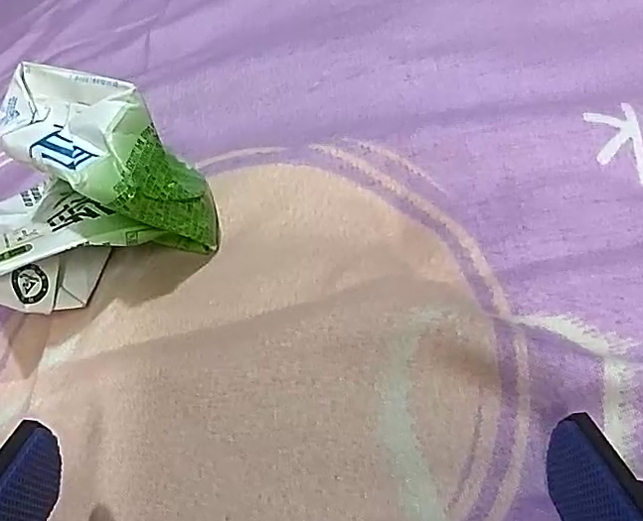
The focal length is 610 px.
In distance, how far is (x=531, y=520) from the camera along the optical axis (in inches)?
3.89

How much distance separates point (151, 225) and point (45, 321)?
5.0 centimetres

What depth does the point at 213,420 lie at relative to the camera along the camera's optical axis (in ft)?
0.436

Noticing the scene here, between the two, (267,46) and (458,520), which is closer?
(458,520)

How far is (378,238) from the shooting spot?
158mm

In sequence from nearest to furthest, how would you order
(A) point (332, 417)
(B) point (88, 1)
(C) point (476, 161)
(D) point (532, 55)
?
(A) point (332, 417), (C) point (476, 161), (D) point (532, 55), (B) point (88, 1)

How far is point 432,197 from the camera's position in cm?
16.3

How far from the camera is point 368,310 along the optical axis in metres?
0.140

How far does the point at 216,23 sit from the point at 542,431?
24.6 cm

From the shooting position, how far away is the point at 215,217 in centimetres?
17.9

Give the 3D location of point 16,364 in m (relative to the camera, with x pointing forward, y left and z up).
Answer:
(0.166, 0.091, -0.032)

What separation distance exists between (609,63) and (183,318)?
0.510ft

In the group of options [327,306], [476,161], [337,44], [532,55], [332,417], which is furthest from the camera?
[337,44]

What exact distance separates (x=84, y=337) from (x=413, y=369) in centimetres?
9.4

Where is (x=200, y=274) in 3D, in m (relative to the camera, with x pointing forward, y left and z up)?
(0.167, 0.033, -0.004)

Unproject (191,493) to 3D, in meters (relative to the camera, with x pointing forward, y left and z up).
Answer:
(0.123, 0.028, -0.050)

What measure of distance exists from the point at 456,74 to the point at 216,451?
0.141 meters

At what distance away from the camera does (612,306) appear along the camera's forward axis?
12.5 cm

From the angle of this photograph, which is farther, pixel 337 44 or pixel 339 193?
pixel 337 44

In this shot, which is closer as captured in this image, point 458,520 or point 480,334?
point 458,520

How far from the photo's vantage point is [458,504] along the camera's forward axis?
0.105 meters

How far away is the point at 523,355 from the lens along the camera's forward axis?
0.393 feet

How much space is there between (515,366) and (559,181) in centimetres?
6.0
